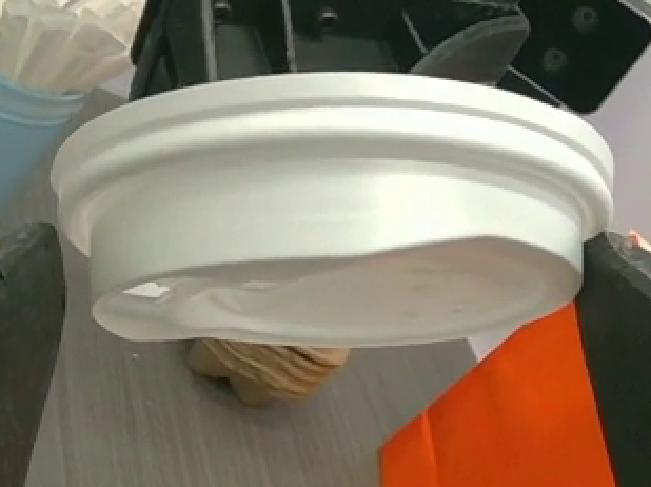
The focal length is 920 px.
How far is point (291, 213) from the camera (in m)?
0.124
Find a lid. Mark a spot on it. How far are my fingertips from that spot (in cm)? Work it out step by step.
Where the fingertips would meet: at (315, 253), depth: about 14.9 cm
Lid: at (342, 209), depth: about 12.3 cm
Forward = object depth - fingertip depth = 12.3 - 14.9 = -2.6 cm
Right of the fingertips: about 0.4 cm
Down from the fingertips: about -0.9 cm
Straight-line distance = sqrt(forward^2 + right^2 + down^2) = sqrt((-2.6)^2 + 0.4^2 + (-0.9)^2) = 2.8 cm
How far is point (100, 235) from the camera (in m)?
0.137
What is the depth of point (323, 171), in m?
0.125
